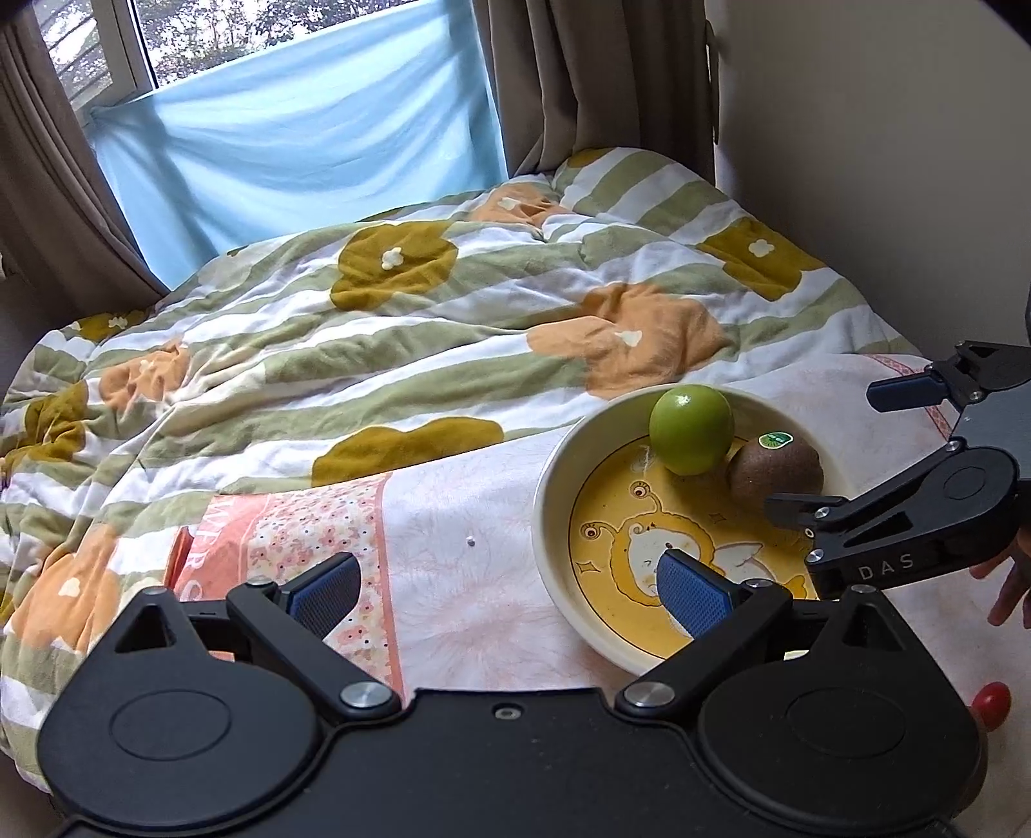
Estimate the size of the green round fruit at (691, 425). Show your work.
Physical size ~ 5.5 cm
Endpoints: (687, 384), (696, 475)
Size in the image = sqrt((696 - 687)**2 + (475 - 384)**2) = 91 px
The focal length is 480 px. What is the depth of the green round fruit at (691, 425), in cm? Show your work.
Depth = focal length * physical size / size in the image = 480 * 5.5 / 91 = 29.0 cm
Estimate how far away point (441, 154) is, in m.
1.21
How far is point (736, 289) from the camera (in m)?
0.69
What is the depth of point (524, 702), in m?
0.06
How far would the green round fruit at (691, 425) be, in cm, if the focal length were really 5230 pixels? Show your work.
Depth = focal length * physical size / size in the image = 5230 * 5.5 / 91 = 316.1 cm
